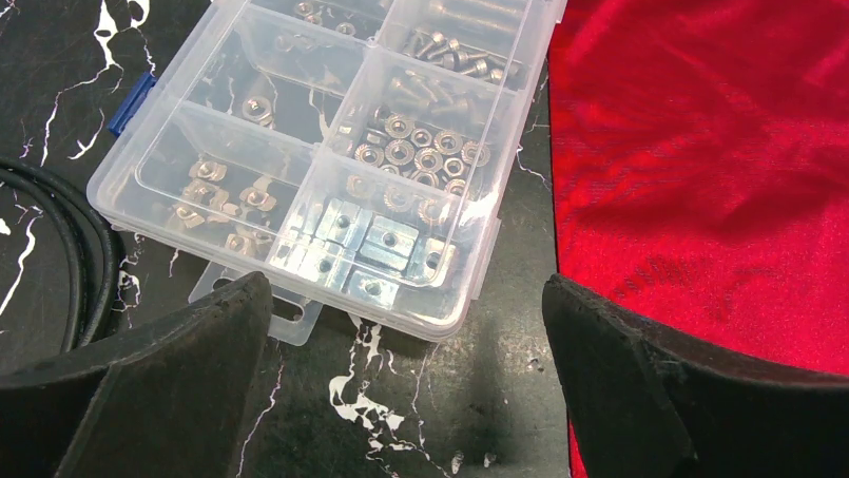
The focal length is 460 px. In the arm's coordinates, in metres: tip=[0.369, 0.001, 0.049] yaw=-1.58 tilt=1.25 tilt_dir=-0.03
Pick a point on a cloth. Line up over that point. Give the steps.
Cloth: pixel (709, 63)
Spot straight below the gripper: (406, 283)
Offset right in the image ≈ 0.163 m
Offset up in the image ≈ 0.134 m
Image right, in the arm's axes = (cos(yaw), sin(yaw)) = (cos(-1.58), sin(-1.58)) = (-0.009, -1.000)
Image up, in the arm's axes = (-sin(yaw), cos(yaw)) = (1.000, -0.009)
Move = offset right × image right + offset up × image up = 0.163 × (-0.009, -1.000) + 0.134 × (1.000, -0.009) = (0.133, -0.164) m
Target = tip + move = (0.369, 0.001) + (0.133, -0.164) = (0.502, -0.163) m
Distance to move = √(0.133² + (-0.164)²) = 0.211 m
Already lined up (within 0.02 m)? 0.211 ≥ 0.02, so no
